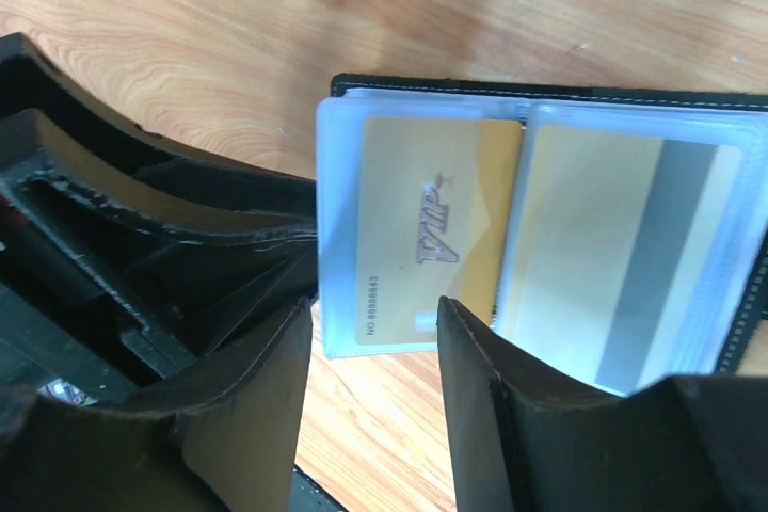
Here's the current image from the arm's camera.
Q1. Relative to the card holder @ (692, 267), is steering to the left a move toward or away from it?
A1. away from

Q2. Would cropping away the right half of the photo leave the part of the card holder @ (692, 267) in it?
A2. no

